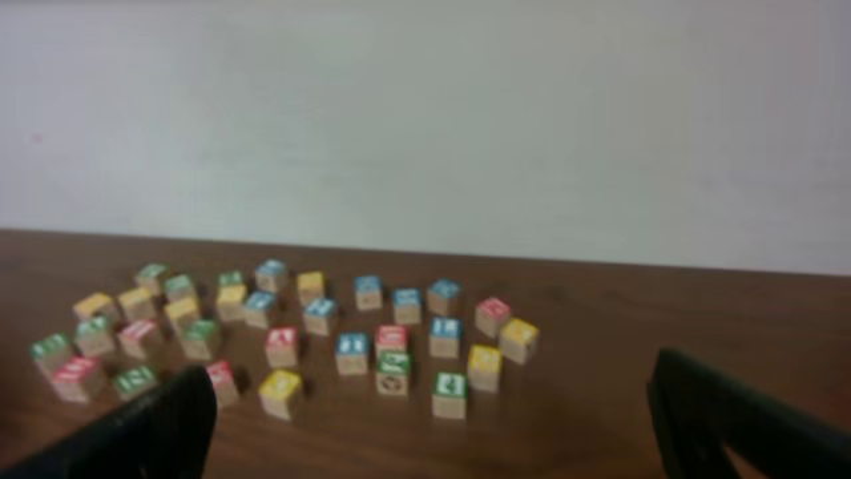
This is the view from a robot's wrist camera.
### How much is the width of the block at x=282, y=393 in centimetres?
3.8 cm

### how far between the block at x=282, y=393 and the cube at x=353, y=341
[centimetres]
8.8 cm

### The block at x=282, y=393 is how far from the camera in centimetres?
40.4 cm

